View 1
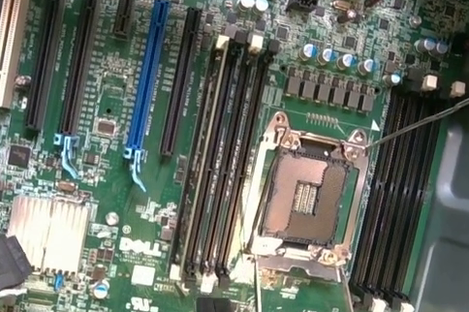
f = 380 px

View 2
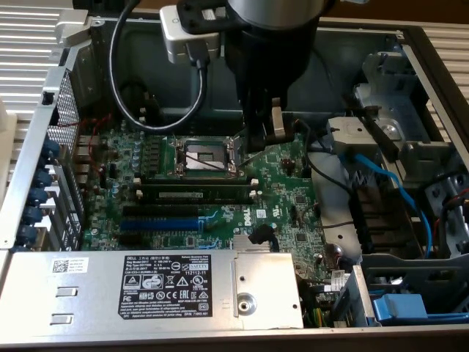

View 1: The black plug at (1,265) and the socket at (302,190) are 182 mm apart.
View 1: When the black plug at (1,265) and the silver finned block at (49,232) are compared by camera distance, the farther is the silver finned block.
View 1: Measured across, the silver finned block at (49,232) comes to 45 mm.
